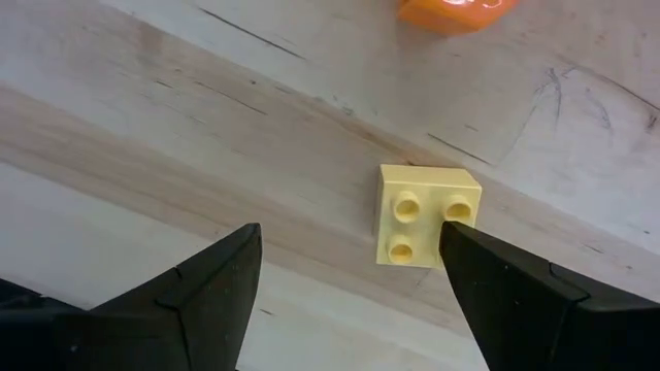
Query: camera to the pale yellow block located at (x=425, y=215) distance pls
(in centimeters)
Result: I'd estimate 10.9 centimeters.
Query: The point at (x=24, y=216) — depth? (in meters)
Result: Maybe 0.142 meters.
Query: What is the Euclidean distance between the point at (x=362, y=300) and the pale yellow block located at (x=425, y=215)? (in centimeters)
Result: I'd say 5.7 centimeters.
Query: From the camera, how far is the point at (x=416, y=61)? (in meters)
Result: It's 0.110 meters away.
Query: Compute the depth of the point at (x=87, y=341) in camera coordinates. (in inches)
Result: It's about 1.5 inches away.
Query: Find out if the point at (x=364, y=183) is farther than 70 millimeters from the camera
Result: yes
